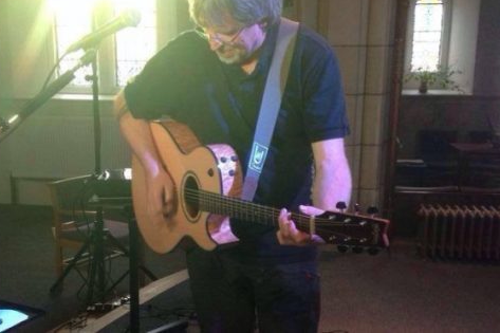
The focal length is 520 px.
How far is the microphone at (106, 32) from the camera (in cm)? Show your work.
Edge pixels: (65, 53), (139, 13)
True size across the view ≈ 31.4 cm
Size in the image = √((139 - 65)² + (53 - 13)²) = 84 px
Depth = focal length × true size / size in the image = 520 × 31.4 / 84 = 194.4 cm
